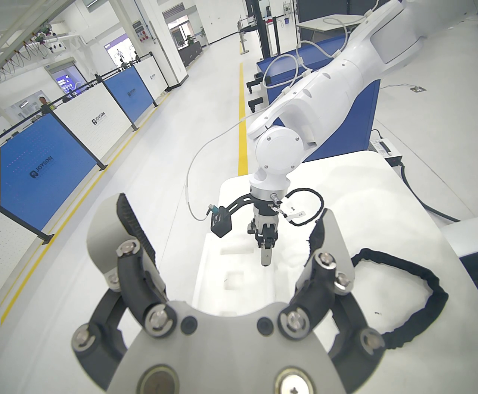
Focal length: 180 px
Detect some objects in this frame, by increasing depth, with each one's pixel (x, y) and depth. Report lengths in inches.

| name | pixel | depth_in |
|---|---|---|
| white table | [372, 208] | 19.1 |
| blue partition panel | [353, 134] | 45.2 |
| white power supply box | [383, 146] | 50.5 |
| white table | [319, 24] | 75.6 |
| white partition panel | [93, 116] | 119.6 |
| blue partition panel | [127, 86] | 151.8 |
| white partition panel | [148, 69] | 177.9 |
| wall display screen | [69, 78] | 184.1 |
| wall display screen | [121, 49] | 196.4 |

